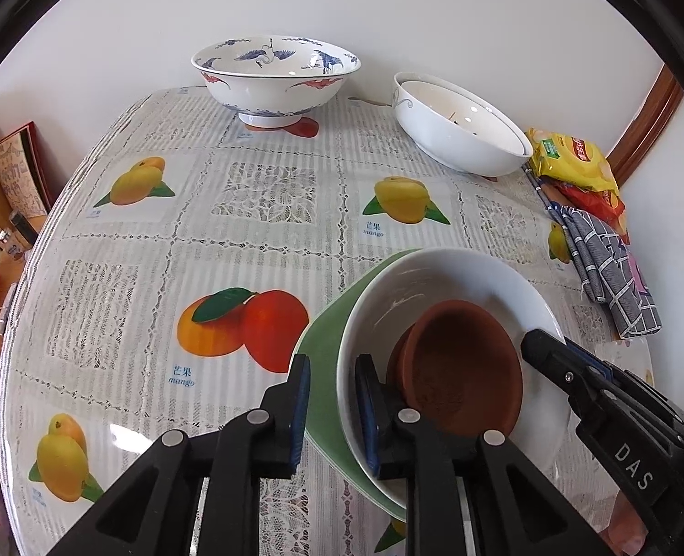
Please verify whether the lens is less than 0.3 m from the spot at [494, 323]. Answer yes or no. Answer: yes
What's the range from the camera to the spot at [530, 410]? Report lengths in m. Leave out the unit. Answer: 0.116
How far is the spot at [490, 448] from the spot at [460, 291]? Report lengths in m. Leave out the unit. Answer: 0.095
What's the 3D distance the spot at [157, 278] to the spot at [178, 221]? Report lengths in m. Leave out the unit. Answer: 0.050
How far from the camera would you say the spot at [460, 291] is? Report lengths in m. Leave out the unit. Answer: 0.143
Estimate the camera's range to the spot at [490, 448]. Report lengths in m. Leave out the unit. Answer: 0.060
Identify the one closer to the camera: the spot at [374, 444] or the spot at [157, 278]. Answer: spot at [374, 444]
